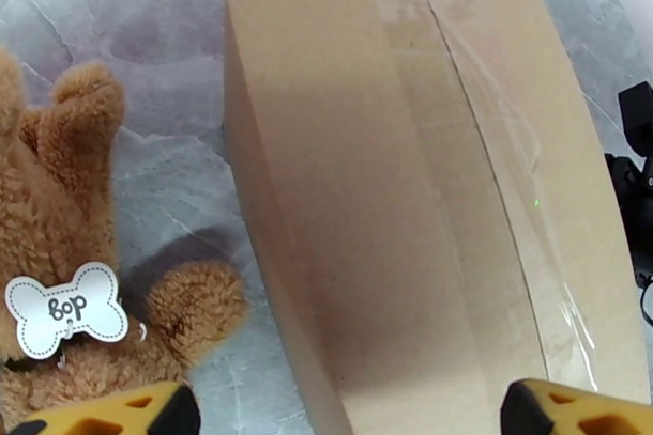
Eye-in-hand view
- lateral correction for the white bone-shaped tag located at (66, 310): Left
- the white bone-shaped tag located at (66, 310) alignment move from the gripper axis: Left 119 millimetres and down 30 millimetres
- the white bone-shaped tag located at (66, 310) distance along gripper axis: 52 millimetres
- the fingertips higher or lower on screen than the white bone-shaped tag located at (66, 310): Lower
